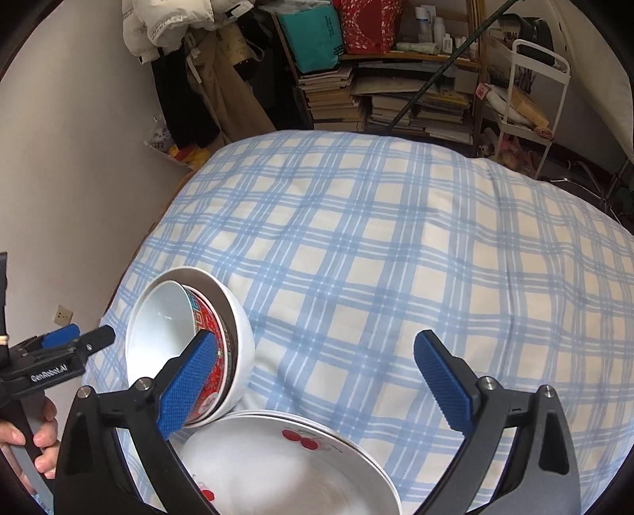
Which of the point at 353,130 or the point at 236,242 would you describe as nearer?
the point at 236,242

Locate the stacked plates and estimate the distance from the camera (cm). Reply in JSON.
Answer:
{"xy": [285, 471], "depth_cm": 14.5}

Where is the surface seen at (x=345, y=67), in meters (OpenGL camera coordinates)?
(0.106, 0.705, -0.670)

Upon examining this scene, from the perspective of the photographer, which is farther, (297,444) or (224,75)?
(224,75)

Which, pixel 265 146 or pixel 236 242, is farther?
pixel 265 146

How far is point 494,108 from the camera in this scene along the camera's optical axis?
1.522 feet

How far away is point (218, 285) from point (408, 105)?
2.622ft

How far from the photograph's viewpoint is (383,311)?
0.622ft

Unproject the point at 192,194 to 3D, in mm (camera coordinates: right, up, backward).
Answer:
(-220, 122, -384)

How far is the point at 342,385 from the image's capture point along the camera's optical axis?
0.173 m

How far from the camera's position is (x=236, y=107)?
782mm

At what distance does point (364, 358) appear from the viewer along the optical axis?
0.178m

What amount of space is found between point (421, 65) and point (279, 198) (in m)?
0.759

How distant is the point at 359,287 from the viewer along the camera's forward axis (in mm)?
207

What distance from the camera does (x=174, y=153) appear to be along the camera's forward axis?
829 millimetres

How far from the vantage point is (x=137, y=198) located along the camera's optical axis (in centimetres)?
86.0

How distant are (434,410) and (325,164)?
0.300 m

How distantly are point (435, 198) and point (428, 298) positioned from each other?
11.5 centimetres
